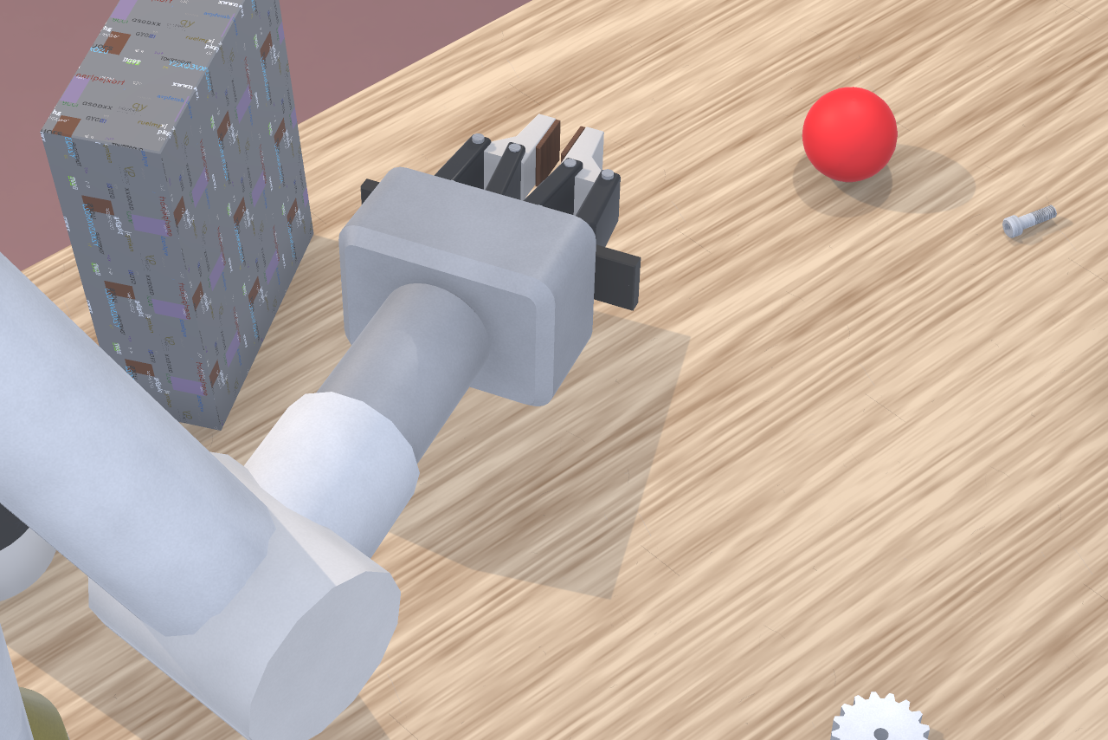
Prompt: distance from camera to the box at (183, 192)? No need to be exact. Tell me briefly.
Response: About 1065 mm.

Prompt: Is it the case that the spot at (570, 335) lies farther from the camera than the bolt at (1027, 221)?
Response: no

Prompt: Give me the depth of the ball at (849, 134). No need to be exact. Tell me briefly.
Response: 1263 mm, roughly.

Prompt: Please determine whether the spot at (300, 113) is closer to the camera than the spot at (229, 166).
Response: no

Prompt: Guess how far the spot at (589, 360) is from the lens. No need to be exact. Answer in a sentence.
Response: I'd say 1218 mm.

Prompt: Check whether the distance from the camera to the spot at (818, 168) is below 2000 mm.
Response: yes

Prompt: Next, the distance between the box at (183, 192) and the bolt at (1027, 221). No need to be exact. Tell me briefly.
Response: Roughly 506 mm.

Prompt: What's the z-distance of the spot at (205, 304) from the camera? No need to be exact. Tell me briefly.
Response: 1126 mm or so.

